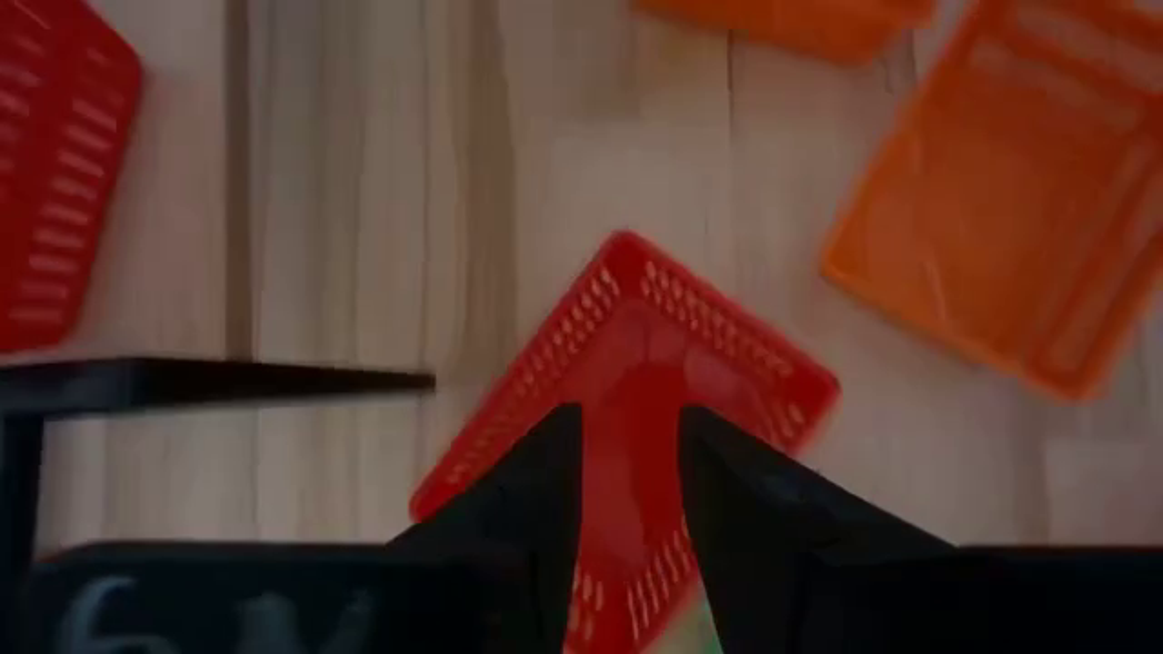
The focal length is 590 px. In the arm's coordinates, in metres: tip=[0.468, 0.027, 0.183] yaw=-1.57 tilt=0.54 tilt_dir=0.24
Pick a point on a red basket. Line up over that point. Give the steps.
Red basket: pixel (647, 346)
Where the gripper would land: (661, 435)
Offset right in the image ~ -0.005 m
Offset up in the image ~ 0.044 m
Image right, in the arm's axes = (cos(yaw), sin(yaw)) = (cos(-1.57), sin(-1.57)) = (0.001, -1.000)
Image up, in the arm's axes = (-sin(yaw), cos(yaw)) = (1.000, 0.001)
Move = offset right * image right + offset up * image up = -0.005 * (0.001, -1.000) + 0.044 * (1.000, 0.001) = (0.044, 0.005) m
Target = tip + move = (0.468, 0.027) + (0.044, 0.005) = (0.512, 0.032) m
Length of the move = sqrt(0.044**2 + 0.005**2) = 0.044 m
Lined up to begin with (within 0.02 m)? 0.044 >= 0.02, so no
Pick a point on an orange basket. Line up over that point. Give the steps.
Orange basket: pixel (994, 244)
Where the gripper would land: (661, 435)
Offset right in the image ~ 0.162 m
Offset up in the image ~ 0.090 m
Image right, in the arm's axes = (cos(yaw), sin(yaw)) = (cos(-1.57), sin(-1.57)) = (0.001, -1.000)
Image up, in the arm's axes = (-sin(yaw), cos(yaw)) = (1.000, 0.001)
Move = offset right * image right + offset up * image up = 0.162 * (0.001, -1.000) + 0.090 * (1.000, 0.001) = (0.090, -0.162) m
Target = tip + move = (0.468, 0.027) + (0.090, -0.162) = (0.558, -0.135) m
Length of the move = sqrt(0.090**2 + (-0.162)**2) = 0.185 m
Lined up to begin with (within 0.02 m)? 0.185 >= 0.02, so no
